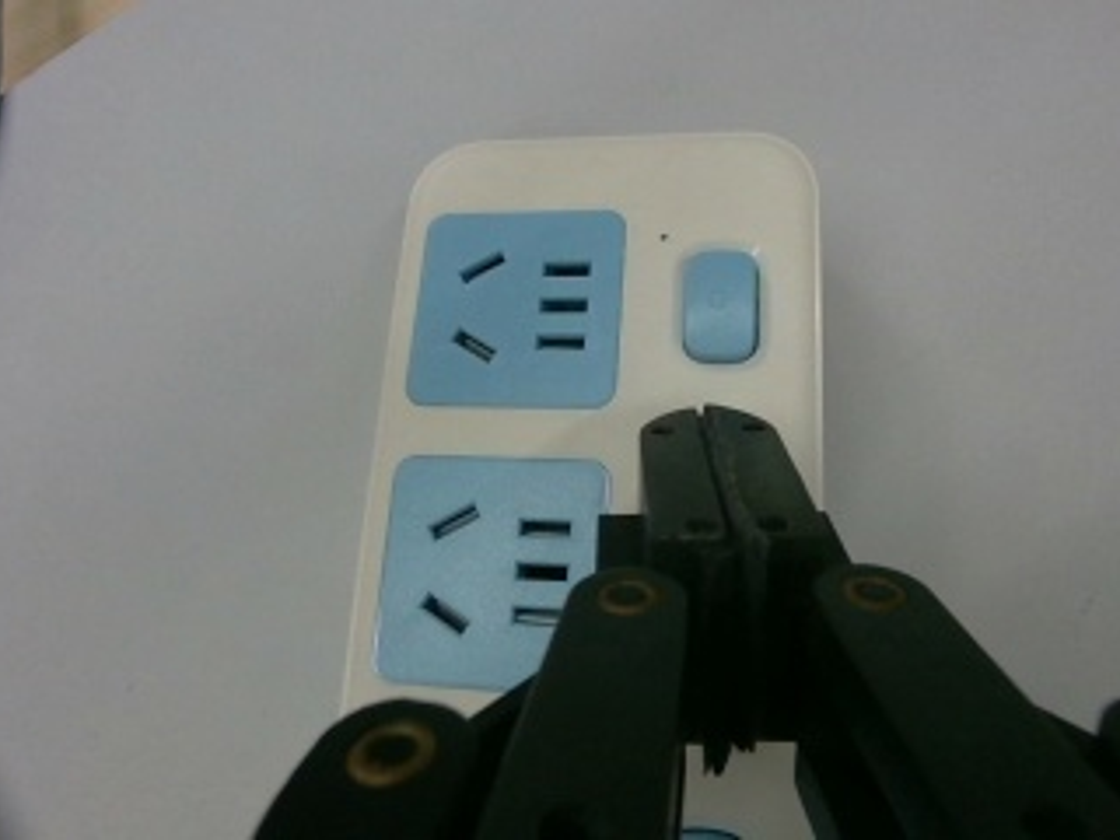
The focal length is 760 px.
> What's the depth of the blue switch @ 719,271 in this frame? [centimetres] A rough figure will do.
12 cm
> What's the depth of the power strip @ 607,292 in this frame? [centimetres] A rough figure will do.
12 cm
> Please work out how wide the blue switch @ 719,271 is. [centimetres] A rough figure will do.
1 cm
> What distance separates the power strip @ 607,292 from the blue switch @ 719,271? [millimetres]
18 mm
